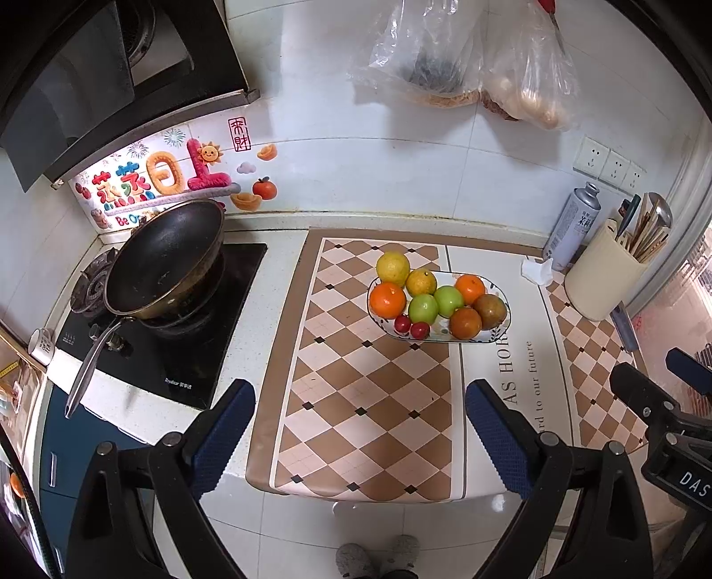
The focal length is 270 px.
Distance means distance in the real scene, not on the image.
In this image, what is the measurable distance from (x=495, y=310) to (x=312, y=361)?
1.052 feet

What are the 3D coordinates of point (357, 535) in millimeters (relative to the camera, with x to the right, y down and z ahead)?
(-6, 915, 785)

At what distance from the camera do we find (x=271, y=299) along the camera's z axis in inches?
20.40

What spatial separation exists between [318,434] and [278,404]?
0.263 ft

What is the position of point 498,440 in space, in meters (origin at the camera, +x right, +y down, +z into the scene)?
(0.049, 0.048, 0.078)

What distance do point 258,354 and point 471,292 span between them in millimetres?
392

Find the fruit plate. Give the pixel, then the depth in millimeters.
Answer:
(505,327), 441 millimeters

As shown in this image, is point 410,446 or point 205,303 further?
point 205,303

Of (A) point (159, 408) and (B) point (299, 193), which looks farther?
(B) point (299, 193)

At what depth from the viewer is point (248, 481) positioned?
0.33 meters

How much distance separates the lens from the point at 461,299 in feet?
1.46

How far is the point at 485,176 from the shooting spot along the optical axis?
0.49 metres

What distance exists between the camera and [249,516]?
0.81 meters

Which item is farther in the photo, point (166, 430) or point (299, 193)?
point (299, 193)

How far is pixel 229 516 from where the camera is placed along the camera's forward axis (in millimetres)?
800

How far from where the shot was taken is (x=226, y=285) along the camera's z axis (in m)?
0.54

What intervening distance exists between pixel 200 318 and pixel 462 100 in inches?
24.47

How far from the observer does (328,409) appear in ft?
1.29
